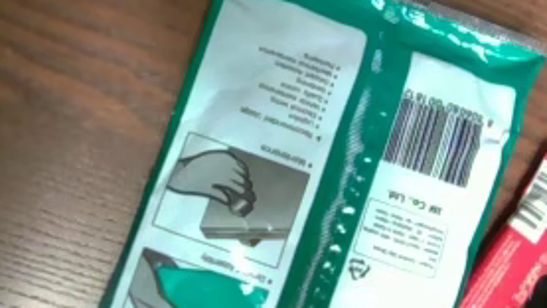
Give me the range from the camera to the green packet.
0.248 m
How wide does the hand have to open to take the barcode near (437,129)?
0.035 m
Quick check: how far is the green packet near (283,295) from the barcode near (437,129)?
0.090 m
